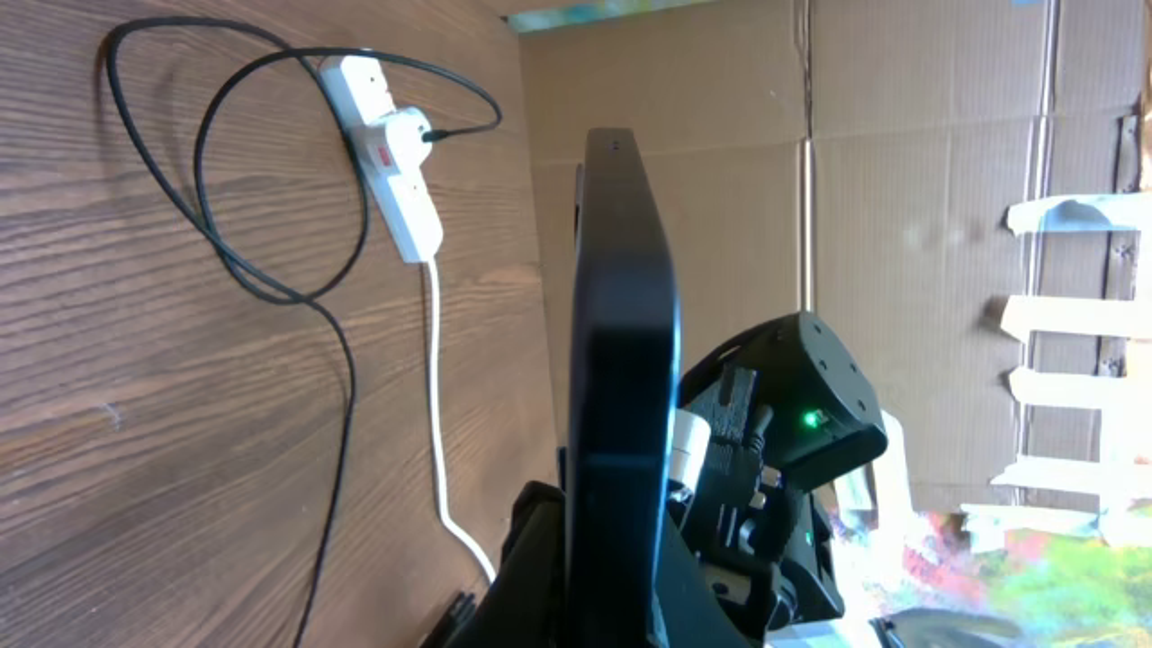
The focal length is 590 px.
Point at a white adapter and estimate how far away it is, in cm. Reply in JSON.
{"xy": [386, 126], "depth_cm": 50.8}
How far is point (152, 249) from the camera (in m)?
0.353
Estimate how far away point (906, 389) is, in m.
0.913
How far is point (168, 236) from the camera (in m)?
0.363
